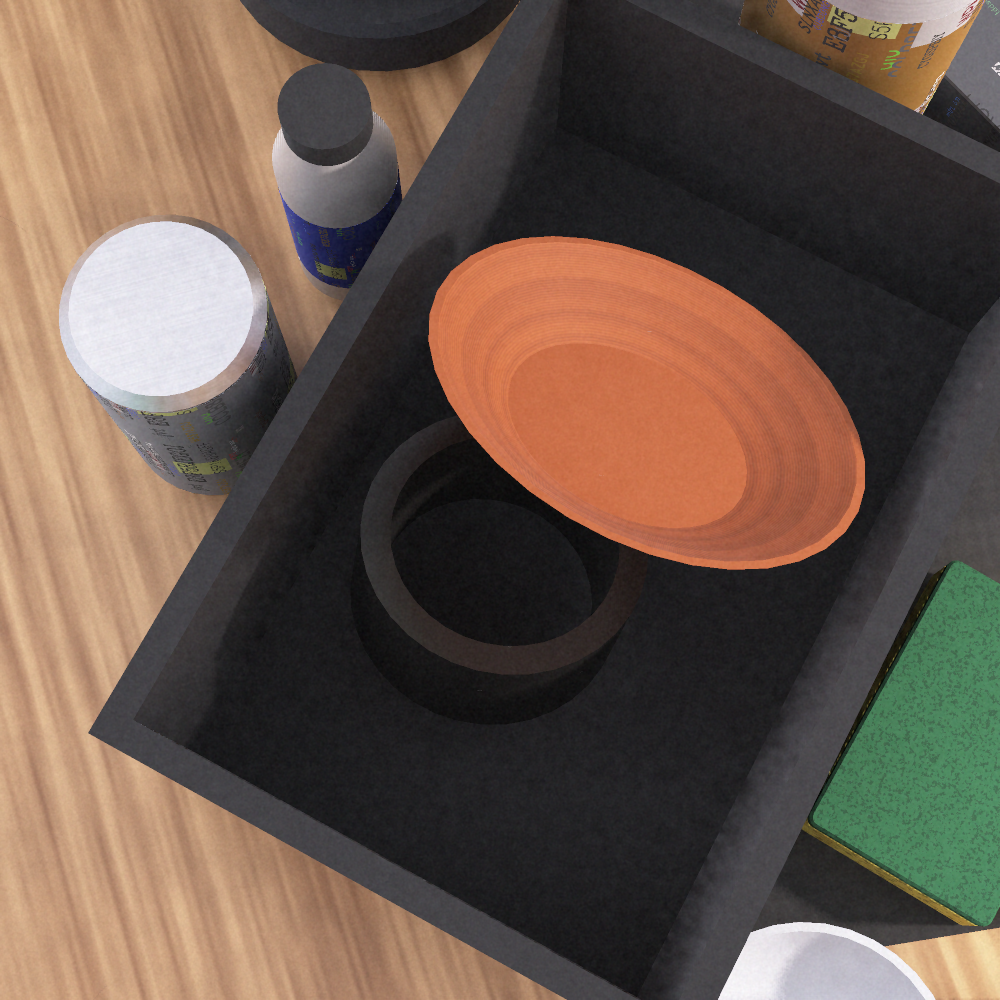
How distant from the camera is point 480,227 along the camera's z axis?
25.59 inches

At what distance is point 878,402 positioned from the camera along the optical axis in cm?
66.9

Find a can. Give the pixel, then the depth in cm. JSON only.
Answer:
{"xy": [178, 346], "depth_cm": 54.8}

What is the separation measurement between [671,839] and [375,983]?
117mm

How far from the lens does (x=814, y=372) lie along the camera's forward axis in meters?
0.58

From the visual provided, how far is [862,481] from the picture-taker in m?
0.55

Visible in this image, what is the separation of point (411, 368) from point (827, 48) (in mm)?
193

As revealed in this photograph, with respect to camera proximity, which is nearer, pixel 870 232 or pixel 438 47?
pixel 870 232

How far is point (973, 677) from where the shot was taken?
620mm

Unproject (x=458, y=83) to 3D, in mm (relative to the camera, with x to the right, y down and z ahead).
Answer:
(-17, -167, 701)

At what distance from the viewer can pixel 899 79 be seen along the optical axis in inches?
22.92

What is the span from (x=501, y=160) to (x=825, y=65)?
0.12 m

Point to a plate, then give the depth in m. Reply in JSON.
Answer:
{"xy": [646, 402], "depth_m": 0.565}

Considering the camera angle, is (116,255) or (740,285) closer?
(116,255)

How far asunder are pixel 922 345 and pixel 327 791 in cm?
28.2

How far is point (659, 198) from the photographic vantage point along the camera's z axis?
0.69 m

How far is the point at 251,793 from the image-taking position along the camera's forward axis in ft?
1.70

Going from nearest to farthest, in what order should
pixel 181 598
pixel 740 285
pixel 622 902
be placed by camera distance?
1. pixel 181 598
2. pixel 622 902
3. pixel 740 285

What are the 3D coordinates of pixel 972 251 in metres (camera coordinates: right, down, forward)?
(0.166, -0.087, 0.615)
